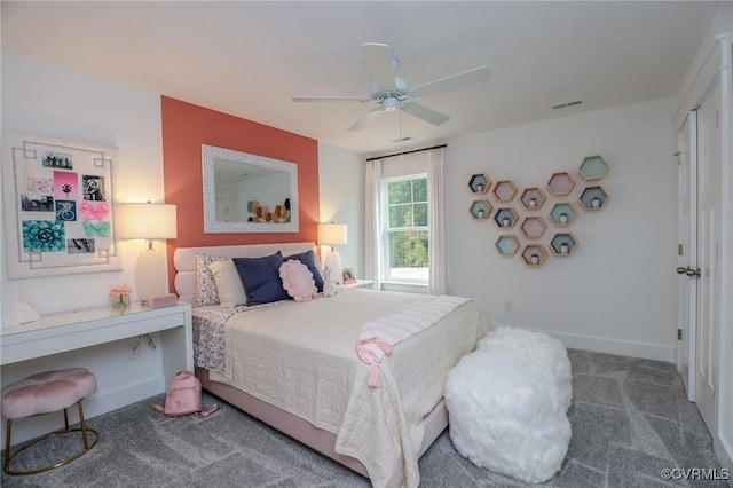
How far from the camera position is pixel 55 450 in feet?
7.00

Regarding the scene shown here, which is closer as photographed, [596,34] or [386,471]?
[386,471]

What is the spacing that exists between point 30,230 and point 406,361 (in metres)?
2.60

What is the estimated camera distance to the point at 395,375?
1.79 meters

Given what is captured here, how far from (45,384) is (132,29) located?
7.04 ft

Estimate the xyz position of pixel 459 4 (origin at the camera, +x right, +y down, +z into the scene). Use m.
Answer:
(0.50, -1.29, 1.85)

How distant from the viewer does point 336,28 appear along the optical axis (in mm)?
2035

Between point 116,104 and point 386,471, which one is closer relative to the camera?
point 386,471

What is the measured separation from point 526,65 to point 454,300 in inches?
74.5

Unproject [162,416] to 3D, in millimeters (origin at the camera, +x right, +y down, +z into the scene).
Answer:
(-1489, 1255, 2494)

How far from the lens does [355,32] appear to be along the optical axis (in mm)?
2084

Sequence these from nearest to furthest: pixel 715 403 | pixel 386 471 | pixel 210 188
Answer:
pixel 386 471 < pixel 715 403 < pixel 210 188

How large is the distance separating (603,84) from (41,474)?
15.6 ft

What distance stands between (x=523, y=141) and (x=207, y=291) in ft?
12.2

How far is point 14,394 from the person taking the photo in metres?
1.88

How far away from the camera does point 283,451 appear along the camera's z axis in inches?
81.0

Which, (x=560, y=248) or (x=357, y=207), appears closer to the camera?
(x=560, y=248)

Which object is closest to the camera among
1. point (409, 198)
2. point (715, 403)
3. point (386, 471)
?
point (386, 471)

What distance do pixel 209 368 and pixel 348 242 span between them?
107 inches

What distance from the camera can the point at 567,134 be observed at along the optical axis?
12.2 ft

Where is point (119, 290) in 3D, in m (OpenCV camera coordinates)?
(-1.85, 0.35, 2.56)

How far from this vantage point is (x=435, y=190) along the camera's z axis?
4.56 meters

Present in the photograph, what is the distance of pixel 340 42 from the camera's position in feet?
7.18
